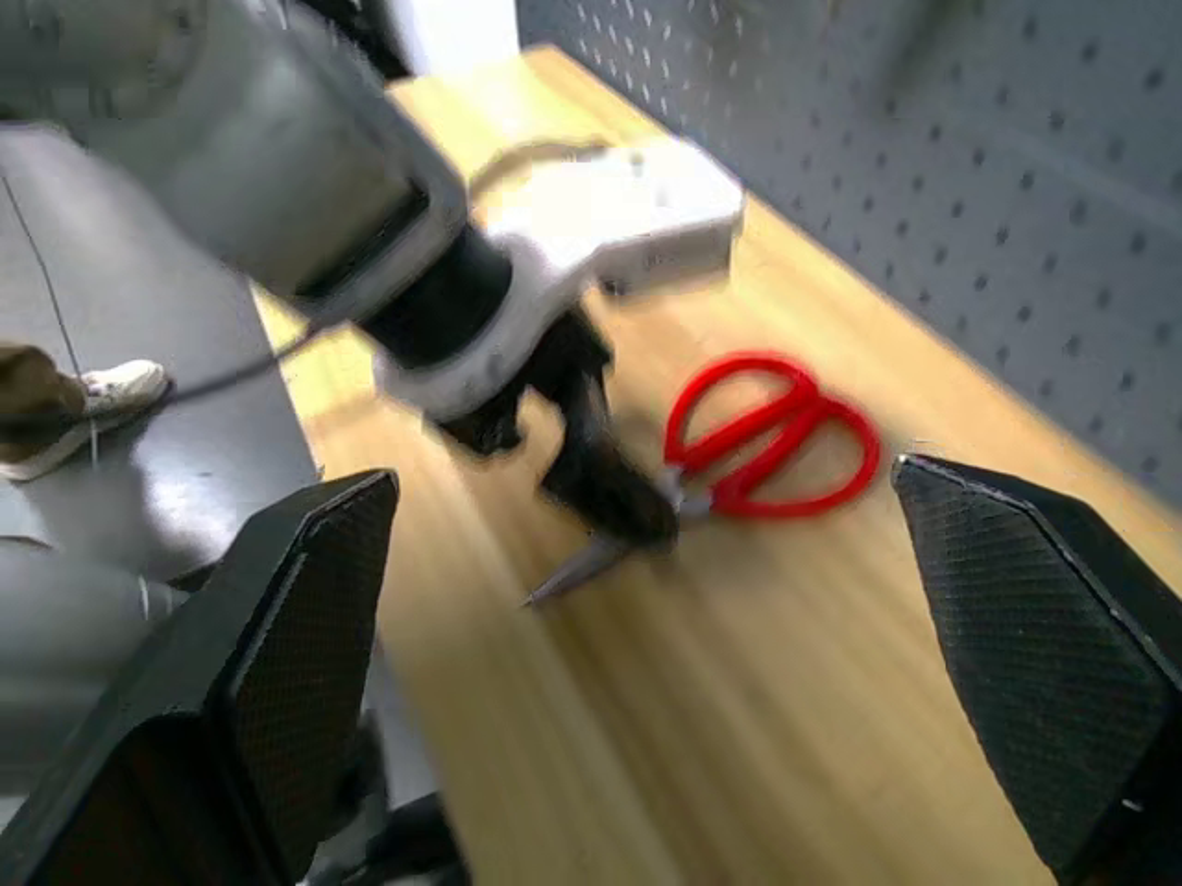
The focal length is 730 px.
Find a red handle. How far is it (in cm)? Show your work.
Pixel: (802, 410)
Opposite edges: (688, 384), (841, 503)
Apparent size = sqrt((841 - 688)^2 + (503 - 384)^2) = 194 px
Real size ≈ 8.7 cm
Distance from the camera = focal length * real size / apparent size = 730 * 8.7 / 194 = 32.7 cm
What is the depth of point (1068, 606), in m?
0.068
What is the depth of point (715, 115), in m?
0.453
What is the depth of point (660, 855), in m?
0.214
